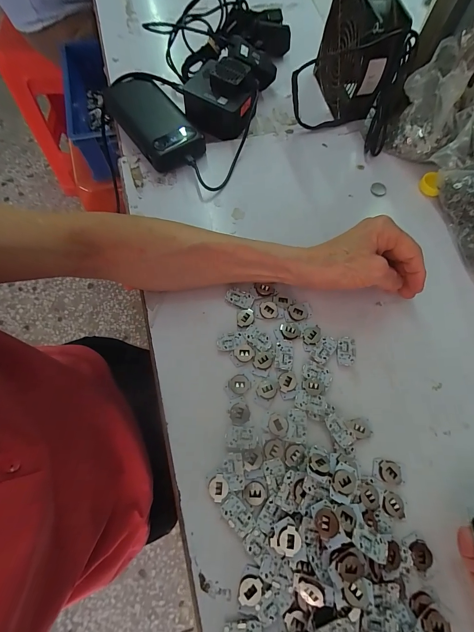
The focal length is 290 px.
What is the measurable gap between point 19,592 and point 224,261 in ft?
0.931

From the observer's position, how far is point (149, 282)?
0.292m

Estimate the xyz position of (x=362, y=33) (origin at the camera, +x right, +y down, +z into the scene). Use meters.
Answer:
(0.153, -0.345, 0.355)

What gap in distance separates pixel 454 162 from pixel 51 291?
1309 mm

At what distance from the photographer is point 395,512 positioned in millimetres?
247

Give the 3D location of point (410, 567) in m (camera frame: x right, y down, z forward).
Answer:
(0.140, 0.203, 0.235)

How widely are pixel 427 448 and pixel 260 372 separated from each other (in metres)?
0.171

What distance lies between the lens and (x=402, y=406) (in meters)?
0.282

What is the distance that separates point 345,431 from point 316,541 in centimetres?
8.7

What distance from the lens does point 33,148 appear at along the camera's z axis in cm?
143.6

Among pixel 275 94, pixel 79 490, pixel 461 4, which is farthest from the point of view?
pixel 275 94

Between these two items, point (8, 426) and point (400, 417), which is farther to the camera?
point (400, 417)

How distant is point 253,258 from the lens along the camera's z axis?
281 millimetres

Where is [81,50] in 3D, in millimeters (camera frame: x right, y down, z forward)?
(-396, -676, 739)

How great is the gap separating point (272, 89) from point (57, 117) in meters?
1.258

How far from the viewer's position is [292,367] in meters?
0.285

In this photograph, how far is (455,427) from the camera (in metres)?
0.278

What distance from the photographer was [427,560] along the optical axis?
234 mm

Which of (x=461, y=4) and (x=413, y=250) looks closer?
(x=413, y=250)

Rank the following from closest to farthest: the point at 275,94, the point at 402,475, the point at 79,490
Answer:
1. the point at 402,475
2. the point at 79,490
3. the point at 275,94

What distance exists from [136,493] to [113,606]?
2.664 feet

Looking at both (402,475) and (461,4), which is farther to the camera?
(461,4)

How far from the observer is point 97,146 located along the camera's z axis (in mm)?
640
